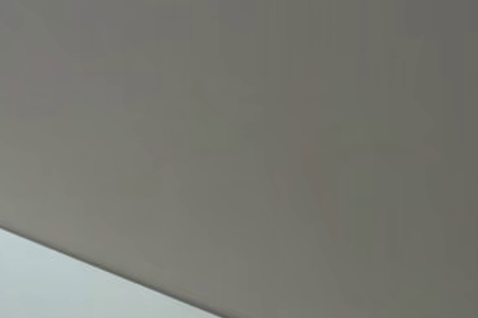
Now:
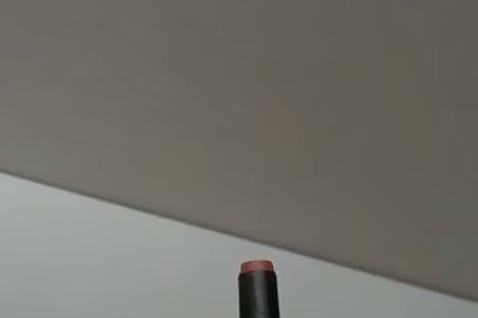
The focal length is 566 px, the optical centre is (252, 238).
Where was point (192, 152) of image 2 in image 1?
[176, 230]
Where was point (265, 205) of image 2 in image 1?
[248, 290]
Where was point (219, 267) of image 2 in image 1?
out of view
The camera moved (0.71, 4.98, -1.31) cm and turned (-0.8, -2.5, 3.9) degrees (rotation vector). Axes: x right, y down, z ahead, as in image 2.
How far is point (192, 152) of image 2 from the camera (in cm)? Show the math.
Match in image 1: (176, 230)
Lens distortion: small
Corrected for the turn = (176, 230) rotated by (0.8, 2.5, -3.9) degrees = (200, 226)
Shift in y = 226 - 152 = 74 px
Pixels from centre = 226 - 238 = -12 px
Depth = (focal length * move down - pixels from centre * move ahead) / shift = (566 * 4.98 - (-12) * (-1.31)) / 74 = (2818.68 - 15.72) / 74 = 2802.96 / 74 = 37.9 cm
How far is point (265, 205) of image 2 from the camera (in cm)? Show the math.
Match in image 1: (248, 290)
Lens distortion: small
Corrected for the turn = (248, 290) rotated by (0.8, 2.5, -3.9) degrees = (276, 281)
Shift in y = 281 - 205 = 76 px
Pixels from centre = 281 - 238 = 43 px
Depth = (focal length * move down - pixels from centre * move ahead) / shift = (566 * 4.98 - 43 * (-1.31)) / 76 = (2818.68 - (-56.33)) / 76 = 2875.01 / 76 = 37.8 cm
